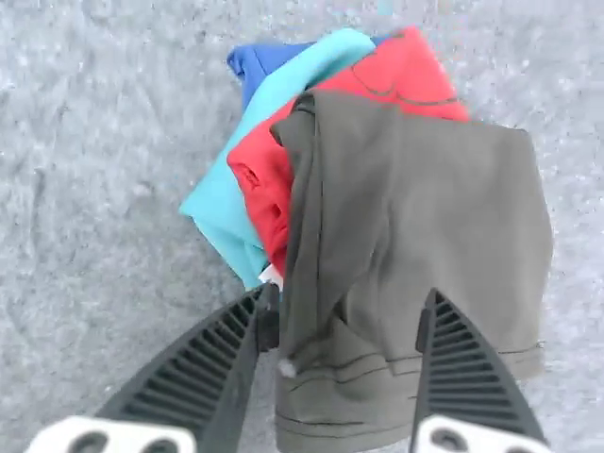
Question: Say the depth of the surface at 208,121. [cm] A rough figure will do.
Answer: 26cm

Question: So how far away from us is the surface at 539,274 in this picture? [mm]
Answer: 235mm

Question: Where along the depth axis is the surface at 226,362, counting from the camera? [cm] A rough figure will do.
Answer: 10cm

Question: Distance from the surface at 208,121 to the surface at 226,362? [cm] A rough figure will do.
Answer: 20cm

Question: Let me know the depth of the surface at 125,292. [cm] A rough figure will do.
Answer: 24cm

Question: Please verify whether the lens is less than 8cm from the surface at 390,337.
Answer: no

